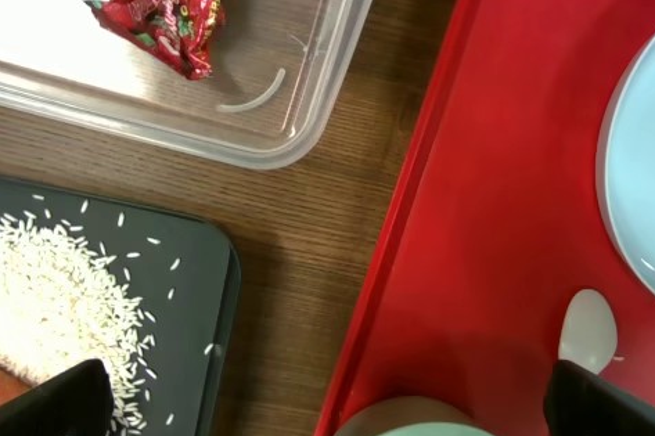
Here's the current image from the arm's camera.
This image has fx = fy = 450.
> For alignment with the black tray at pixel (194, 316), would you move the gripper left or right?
Left
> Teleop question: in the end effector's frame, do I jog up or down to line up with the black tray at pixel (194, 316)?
Down
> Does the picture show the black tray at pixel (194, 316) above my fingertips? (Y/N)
Y
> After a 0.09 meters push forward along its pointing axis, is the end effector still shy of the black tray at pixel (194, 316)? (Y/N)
Y
